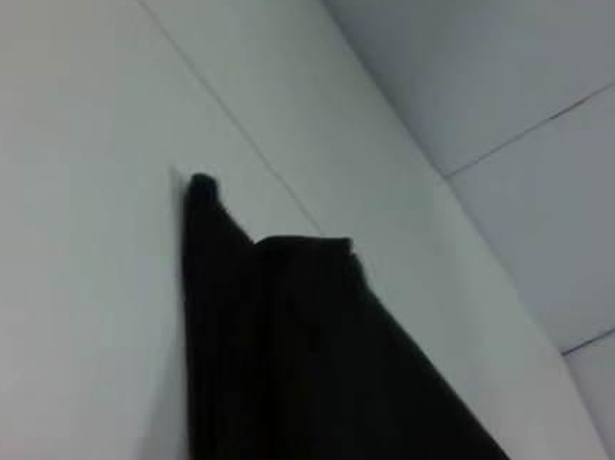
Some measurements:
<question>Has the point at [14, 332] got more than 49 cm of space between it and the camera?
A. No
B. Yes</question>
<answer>A.</answer>
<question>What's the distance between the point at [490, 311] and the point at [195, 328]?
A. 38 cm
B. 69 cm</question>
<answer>B.</answer>
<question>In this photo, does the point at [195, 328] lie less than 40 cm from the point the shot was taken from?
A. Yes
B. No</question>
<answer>A.</answer>
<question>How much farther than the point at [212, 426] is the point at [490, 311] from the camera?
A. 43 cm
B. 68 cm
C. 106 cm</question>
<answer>B.</answer>
